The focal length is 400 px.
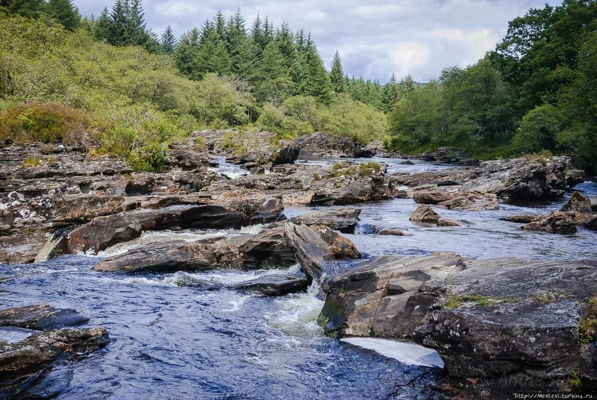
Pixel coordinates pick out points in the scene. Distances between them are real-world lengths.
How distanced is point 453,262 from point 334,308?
328 centimetres

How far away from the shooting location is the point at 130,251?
46.6 ft

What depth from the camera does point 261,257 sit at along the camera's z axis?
1436cm

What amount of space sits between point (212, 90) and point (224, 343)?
241ft

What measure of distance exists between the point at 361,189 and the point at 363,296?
20.9 meters

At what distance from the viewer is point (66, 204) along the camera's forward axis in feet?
53.8

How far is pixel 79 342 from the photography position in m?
7.73

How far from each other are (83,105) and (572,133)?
48993mm

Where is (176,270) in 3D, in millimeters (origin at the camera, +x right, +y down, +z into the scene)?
(-4076, 2369, 13453)

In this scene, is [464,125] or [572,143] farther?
[464,125]

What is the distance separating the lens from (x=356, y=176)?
3117cm

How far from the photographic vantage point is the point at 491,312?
606 centimetres

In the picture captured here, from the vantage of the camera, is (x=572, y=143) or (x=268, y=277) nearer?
(x=268, y=277)

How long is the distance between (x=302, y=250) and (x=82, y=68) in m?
49.5

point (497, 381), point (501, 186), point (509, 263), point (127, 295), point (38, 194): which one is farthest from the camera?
point (501, 186)

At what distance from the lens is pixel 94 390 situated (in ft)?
21.4

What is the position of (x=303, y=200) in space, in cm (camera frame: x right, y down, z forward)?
(35, 3, 2836)

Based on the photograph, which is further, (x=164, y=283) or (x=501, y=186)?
(x=501, y=186)

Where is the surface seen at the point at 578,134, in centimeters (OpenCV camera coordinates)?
(2879, -671, 4138)

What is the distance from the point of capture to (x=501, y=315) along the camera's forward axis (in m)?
5.95

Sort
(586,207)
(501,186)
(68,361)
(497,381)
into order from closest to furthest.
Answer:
1. (497,381)
2. (68,361)
3. (586,207)
4. (501,186)

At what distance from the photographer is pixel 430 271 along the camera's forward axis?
9500 mm

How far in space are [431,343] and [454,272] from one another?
3.19 meters
